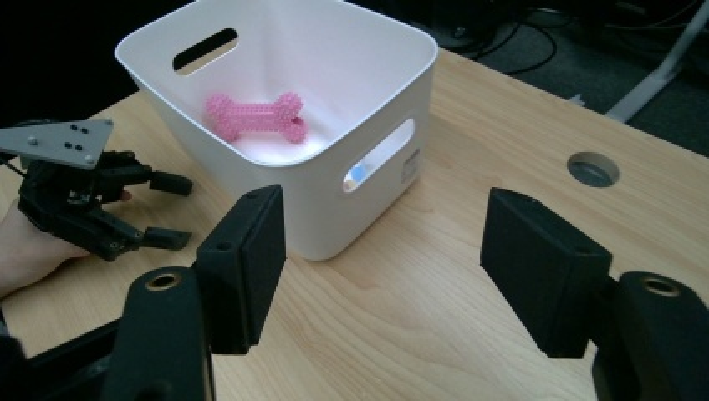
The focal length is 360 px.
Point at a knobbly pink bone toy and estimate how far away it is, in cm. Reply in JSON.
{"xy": [238, 117], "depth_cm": 41.4}
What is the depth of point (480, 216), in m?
0.356
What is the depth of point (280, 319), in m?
0.314
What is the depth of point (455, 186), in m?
0.380
